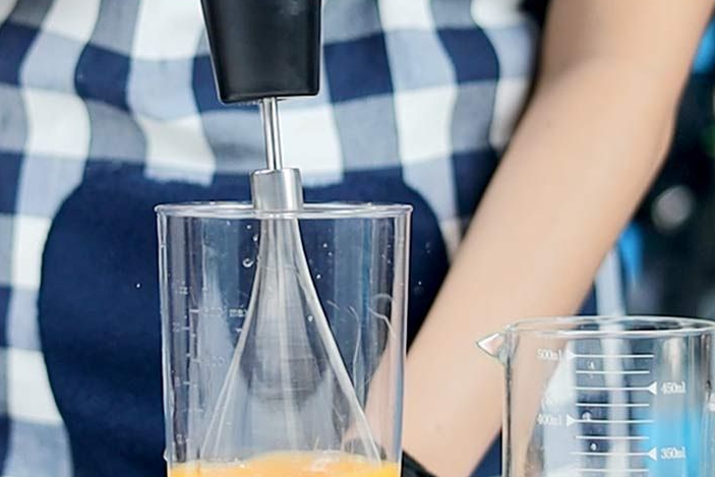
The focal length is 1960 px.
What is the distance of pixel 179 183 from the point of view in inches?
43.3

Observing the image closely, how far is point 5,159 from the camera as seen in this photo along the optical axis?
1.12 m

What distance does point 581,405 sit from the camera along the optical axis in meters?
0.72

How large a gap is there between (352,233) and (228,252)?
0.15ft

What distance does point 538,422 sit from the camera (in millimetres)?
721

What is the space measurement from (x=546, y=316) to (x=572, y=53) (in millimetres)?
194

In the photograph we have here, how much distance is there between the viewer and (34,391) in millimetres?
1112

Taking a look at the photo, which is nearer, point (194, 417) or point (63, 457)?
point (194, 417)

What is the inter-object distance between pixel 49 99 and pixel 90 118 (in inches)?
1.1

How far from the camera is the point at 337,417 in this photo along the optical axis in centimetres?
71

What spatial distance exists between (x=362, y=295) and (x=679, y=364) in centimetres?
12

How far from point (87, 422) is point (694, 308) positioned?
45.9 inches

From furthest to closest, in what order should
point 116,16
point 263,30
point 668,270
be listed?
1. point 668,270
2. point 116,16
3. point 263,30

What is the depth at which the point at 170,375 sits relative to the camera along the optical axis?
0.73 meters

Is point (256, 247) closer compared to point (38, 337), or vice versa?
point (256, 247)

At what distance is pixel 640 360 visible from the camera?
71cm

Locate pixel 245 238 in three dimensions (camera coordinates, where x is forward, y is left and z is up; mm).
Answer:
(704, 40, 0)

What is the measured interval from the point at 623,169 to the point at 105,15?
30 centimetres

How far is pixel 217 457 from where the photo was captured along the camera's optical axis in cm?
71

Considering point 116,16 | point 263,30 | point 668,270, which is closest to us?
point 263,30

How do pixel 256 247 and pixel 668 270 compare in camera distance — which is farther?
pixel 668 270

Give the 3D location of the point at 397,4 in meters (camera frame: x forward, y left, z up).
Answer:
(1.13, -0.02, 0.13)

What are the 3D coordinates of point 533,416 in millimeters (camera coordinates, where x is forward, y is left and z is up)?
(723, -65, -65)
